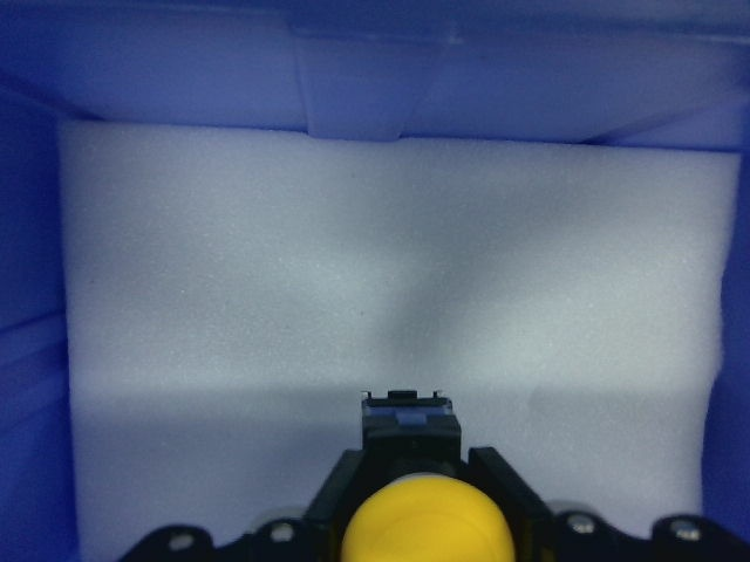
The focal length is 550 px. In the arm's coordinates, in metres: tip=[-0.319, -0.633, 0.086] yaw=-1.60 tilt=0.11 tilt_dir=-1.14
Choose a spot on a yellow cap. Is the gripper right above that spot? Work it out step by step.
Yellow cap: pixel (423, 518)
Spot straight below the gripper: (389, 404)
Gap right in the image ≈ -0.005 m (measured in the arm's xy plane; from this camera angle, the point appears right of the landing spot)
Gap up in the image ≈ 0.011 m (measured in the arm's xy plane; from this camera angle, the point appears below the landing spot)
Image right, in the arm's axes = (cos(yaw), sin(yaw)) = (cos(-1.60), sin(-1.60)) = (-0.029, -1.000)
Image up, in the arm's axes = (-sin(yaw), cos(yaw)) = (1.000, -0.029)
Move = gap right * image right + gap up * image up = -0.005 * (-0.029, -1.000) + 0.011 * (1.000, -0.029) = (0.011, 0.005) m
New position = tip + move = (-0.319, -0.633) + (0.011, 0.005) = (-0.308, -0.628) m
Distance to move = sqrt(0.011^2 + 0.005^2) = 0.012 m
Lined up (within 0.02 m)? 0.012 < 0.02, so yes
